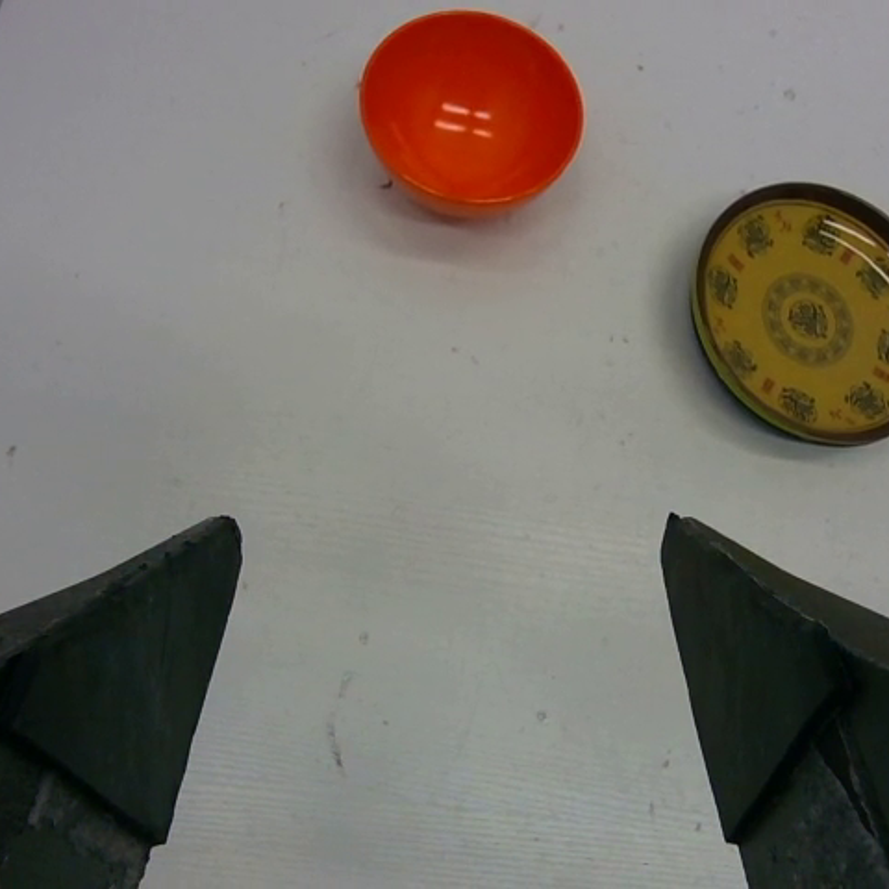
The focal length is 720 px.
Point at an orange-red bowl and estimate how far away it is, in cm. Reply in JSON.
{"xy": [471, 106], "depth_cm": 39.0}
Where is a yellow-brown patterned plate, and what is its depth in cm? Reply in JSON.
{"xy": [821, 312], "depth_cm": 40.0}
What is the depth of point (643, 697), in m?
0.35
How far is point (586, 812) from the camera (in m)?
0.34
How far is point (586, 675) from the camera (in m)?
0.35
